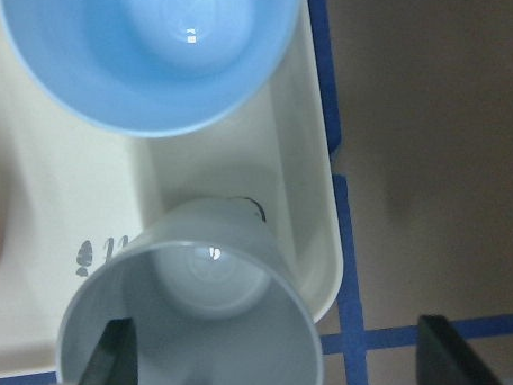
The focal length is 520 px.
Query: For a straight-on approach to the pale grey IKEA cup, what lateral and vertical repositioning does the gripper need first?
Result: 0.015 m to the left, then 0.025 m down
